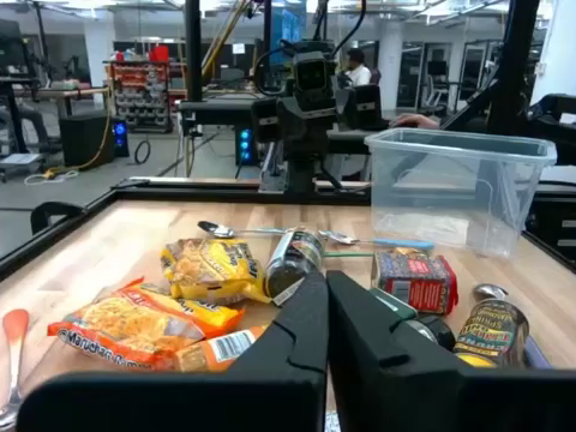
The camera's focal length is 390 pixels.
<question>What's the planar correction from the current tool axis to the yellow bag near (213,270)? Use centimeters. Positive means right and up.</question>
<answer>-8.9, -13.5</answer>
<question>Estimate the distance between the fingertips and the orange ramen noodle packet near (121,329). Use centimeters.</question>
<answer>27.6</answer>
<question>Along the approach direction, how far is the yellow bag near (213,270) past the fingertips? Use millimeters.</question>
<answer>271</answer>
